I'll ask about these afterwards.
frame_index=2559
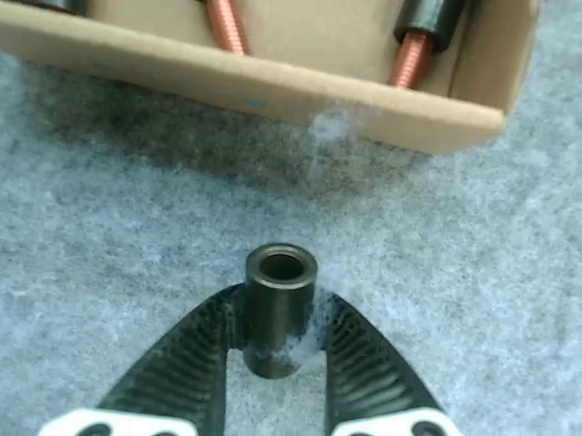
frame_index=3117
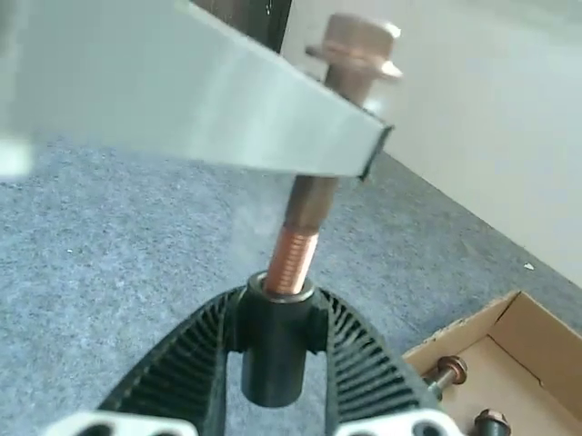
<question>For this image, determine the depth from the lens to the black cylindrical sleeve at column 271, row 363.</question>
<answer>Approximately 11.4 cm.</answer>
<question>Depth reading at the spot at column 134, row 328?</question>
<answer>Approximately 25.9 cm.</answer>
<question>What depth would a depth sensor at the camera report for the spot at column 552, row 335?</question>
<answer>Approximately 29.1 cm.</answer>
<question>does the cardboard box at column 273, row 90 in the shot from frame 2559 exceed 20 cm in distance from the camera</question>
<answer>No.</answer>
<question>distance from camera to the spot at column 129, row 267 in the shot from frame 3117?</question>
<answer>Approximately 29.9 cm.</answer>
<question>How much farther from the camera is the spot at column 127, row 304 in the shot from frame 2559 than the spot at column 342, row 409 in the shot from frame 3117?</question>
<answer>6.5 cm.</answer>
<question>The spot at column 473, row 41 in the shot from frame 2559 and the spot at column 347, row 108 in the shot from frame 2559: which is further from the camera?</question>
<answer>The spot at column 473, row 41 in the shot from frame 2559.</answer>
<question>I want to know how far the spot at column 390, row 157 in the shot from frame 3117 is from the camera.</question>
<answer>Approximately 58.8 cm.</answer>
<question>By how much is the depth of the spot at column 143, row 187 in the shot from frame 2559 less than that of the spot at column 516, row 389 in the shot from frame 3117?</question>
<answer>15.1 cm.</answer>
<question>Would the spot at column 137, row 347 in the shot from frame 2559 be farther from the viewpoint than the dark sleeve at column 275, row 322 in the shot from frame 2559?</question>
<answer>Yes.</answer>
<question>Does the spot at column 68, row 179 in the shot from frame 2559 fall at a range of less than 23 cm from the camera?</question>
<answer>Yes.</answer>
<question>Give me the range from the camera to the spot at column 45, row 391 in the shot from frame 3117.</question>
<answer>Approximately 21.4 cm.</answer>
